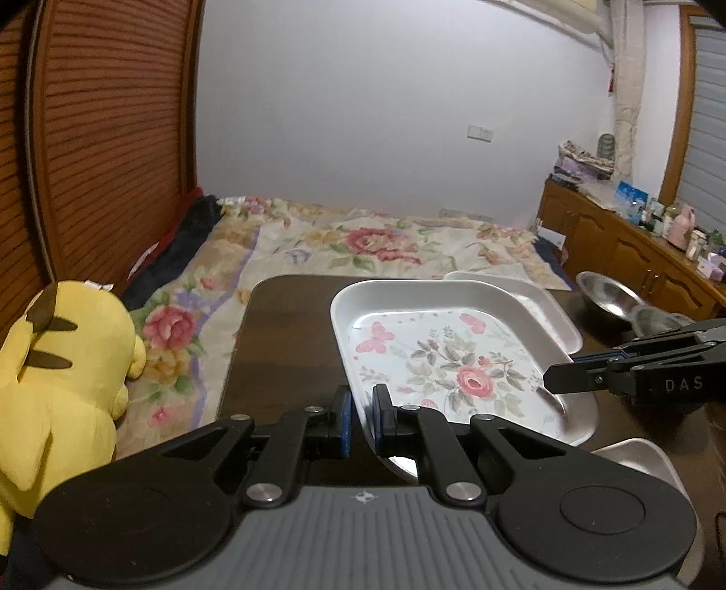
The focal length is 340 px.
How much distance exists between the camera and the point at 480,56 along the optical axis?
1.564 metres

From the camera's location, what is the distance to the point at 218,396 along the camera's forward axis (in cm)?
52.9

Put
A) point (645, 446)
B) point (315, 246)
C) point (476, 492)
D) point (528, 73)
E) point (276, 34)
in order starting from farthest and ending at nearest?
point (528, 73)
point (276, 34)
point (315, 246)
point (645, 446)
point (476, 492)

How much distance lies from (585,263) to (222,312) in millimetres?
1924

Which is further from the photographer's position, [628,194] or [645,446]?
[628,194]

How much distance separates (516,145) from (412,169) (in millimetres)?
752

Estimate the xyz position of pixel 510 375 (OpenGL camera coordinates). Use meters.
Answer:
(0.094, -0.039, -0.209)

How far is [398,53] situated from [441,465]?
7.169 feet

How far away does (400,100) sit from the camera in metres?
1.739

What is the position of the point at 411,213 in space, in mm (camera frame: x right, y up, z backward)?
(283, 685, -2164)

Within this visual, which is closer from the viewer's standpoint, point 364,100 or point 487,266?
point 487,266

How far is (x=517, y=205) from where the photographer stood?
216.4 centimetres

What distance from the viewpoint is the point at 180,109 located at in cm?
84.0

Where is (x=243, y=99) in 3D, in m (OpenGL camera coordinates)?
(-0.748, 1.303, -1.626)

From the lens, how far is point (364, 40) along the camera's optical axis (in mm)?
1492

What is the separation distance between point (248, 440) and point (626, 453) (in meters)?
0.288

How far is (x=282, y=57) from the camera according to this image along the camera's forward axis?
59.30 inches

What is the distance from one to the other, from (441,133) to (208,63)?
5.031 feet

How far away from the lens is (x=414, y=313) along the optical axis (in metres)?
0.233

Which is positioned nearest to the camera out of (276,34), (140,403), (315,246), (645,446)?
(645,446)

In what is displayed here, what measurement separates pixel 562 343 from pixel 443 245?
0.966 metres

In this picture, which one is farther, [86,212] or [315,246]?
[315,246]

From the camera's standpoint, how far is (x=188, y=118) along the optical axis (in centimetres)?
88.9
